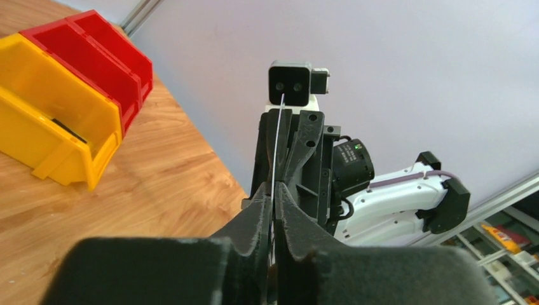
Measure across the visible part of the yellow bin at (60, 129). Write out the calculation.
Physical size ≈ 12.9 cm
Edge pixels: (15, 158), (74, 75)
Apparent size = sqrt((74 - 15)^2 + (158 - 75)^2) = 102 px
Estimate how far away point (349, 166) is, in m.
0.324
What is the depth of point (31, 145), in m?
0.312
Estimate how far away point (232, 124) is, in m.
0.807
